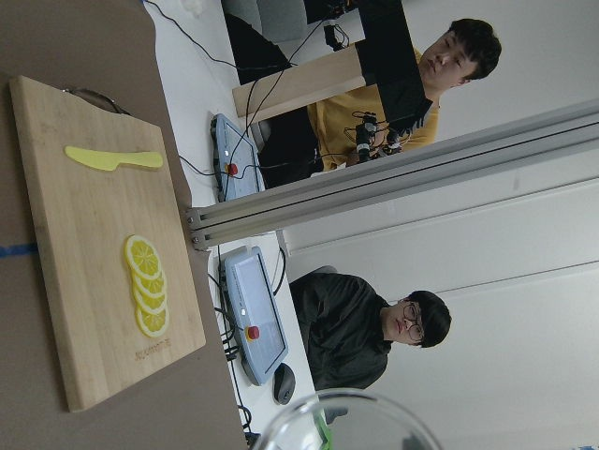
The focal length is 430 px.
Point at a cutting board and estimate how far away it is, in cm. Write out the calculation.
Position in the image: (86, 210)
Endpoints: (84, 100), (138, 379)
Size in the image = √((138 − 84)² + (379 − 100)²) = 284 px
Real size ≈ 32.5 cm
Distance = focal length × real size ÷ size in the image = 430 × 32.5 ÷ 284 = 49.2 cm
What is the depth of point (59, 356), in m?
0.407
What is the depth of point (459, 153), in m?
0.575
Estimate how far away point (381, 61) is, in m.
1.215
